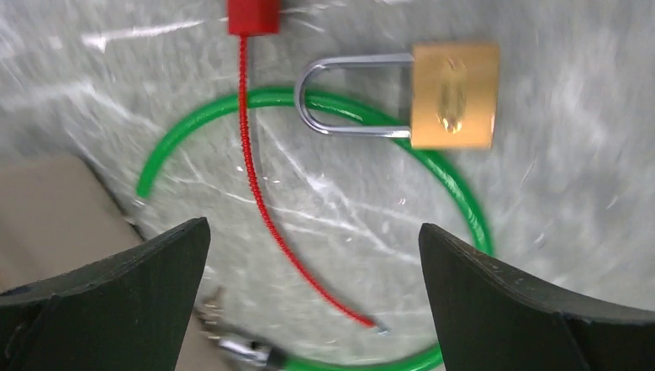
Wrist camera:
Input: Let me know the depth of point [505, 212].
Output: 0.232 m
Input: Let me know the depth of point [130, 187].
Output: 0.301 m
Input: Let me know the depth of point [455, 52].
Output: 0.194 m
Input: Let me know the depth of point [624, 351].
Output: 0.049 m
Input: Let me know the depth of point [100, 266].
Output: 0.094 m
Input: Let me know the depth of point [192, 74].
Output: 0.252 m
